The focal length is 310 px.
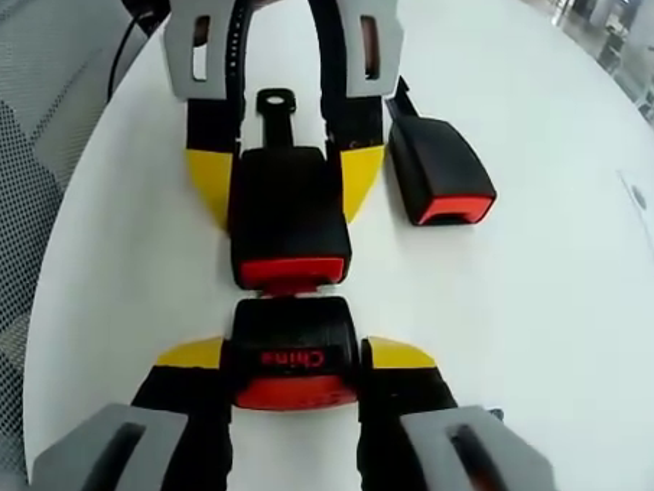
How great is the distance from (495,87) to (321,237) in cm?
35.0

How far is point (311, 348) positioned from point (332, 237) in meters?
0.050

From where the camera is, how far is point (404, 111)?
0.749 ft

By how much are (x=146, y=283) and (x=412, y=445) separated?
0.488ft

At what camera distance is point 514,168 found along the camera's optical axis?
0.246m

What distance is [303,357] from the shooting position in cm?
10.9

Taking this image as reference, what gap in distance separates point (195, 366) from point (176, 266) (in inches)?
3.34

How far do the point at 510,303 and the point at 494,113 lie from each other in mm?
222

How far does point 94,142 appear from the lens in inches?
7.21

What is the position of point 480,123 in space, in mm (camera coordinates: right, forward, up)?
(161, 269, 118)

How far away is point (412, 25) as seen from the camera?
1.162 feet

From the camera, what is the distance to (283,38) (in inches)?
11.51

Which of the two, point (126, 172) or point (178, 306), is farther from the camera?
point (126, 172)

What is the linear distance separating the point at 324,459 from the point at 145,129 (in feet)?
0.830

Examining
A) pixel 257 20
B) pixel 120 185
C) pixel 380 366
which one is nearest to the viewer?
pixel 380 366

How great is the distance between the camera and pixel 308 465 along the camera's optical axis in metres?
0.119

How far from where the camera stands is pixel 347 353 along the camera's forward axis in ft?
0.370

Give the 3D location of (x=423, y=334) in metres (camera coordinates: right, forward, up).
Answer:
(0.054, 0.159, -0.050)

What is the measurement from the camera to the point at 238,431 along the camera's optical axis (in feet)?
0.398

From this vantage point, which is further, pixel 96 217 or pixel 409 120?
pixel 409 120

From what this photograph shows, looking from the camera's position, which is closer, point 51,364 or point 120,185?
point 51,364

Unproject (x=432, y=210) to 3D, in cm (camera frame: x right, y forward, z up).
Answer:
(6.1, 16.8, 1.9)

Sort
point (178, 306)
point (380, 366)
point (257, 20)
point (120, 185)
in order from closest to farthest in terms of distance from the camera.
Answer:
point (380, 366) < point (178, 306) < point (120, 185) < point (257, 20)
